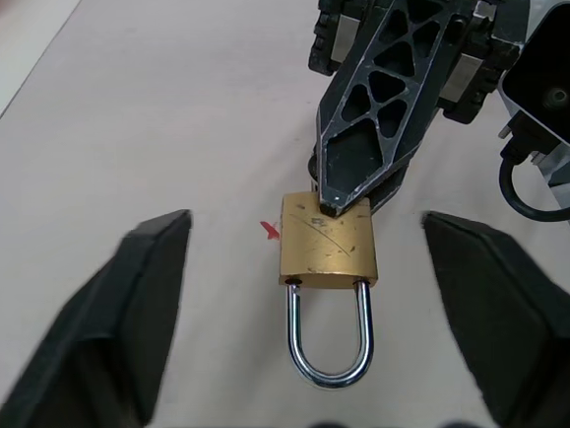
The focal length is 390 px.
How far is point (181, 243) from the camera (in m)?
0.10
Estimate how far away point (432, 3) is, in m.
0.11
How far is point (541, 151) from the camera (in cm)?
14.2
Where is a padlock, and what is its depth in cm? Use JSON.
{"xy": [328, 252], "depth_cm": 9.8}
